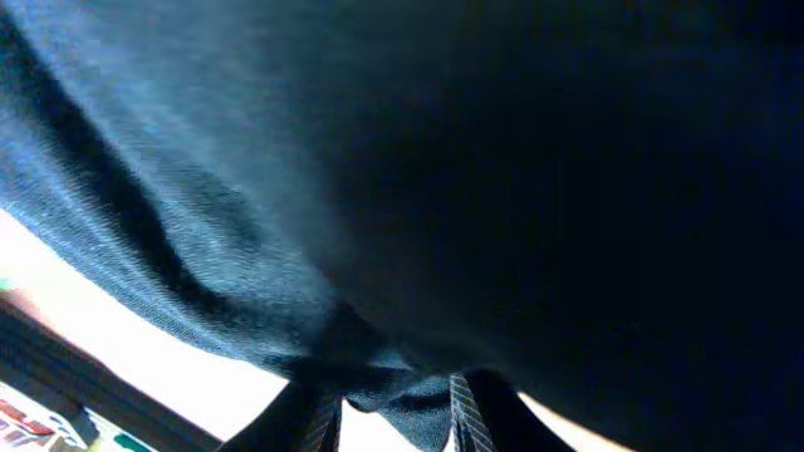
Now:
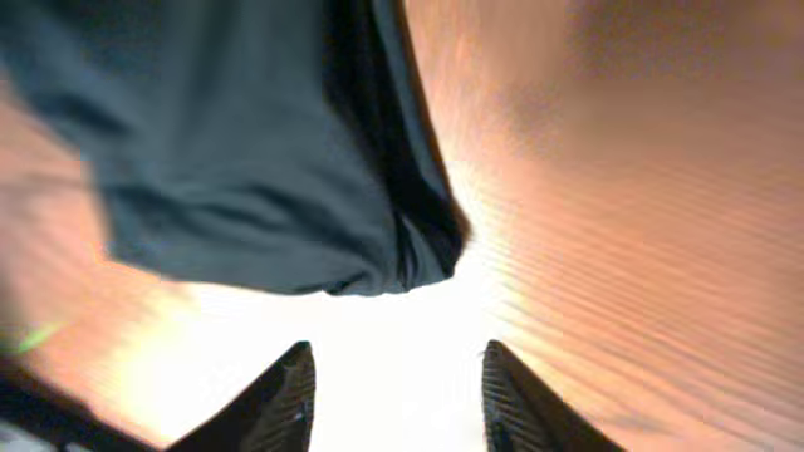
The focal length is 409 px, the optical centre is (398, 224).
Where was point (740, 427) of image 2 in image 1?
out of view
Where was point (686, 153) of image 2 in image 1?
out of view
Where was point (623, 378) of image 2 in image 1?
out of view
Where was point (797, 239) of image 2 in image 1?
out of view
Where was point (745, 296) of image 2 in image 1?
out of view
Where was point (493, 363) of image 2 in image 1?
on the gripper
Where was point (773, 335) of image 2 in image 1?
out of view
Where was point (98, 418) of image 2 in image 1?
[114, 376]
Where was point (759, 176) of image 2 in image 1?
out of view
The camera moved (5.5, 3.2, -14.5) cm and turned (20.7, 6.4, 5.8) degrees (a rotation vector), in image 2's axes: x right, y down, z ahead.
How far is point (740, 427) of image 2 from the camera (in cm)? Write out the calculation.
Match in image 1: out of view, so can't triangulate
Estimated depth ≈ 20.0 cm
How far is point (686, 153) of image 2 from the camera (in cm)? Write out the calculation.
Match in image 1: out of view, so can't triangulate
Estimated depth ≈ 16.8 cm
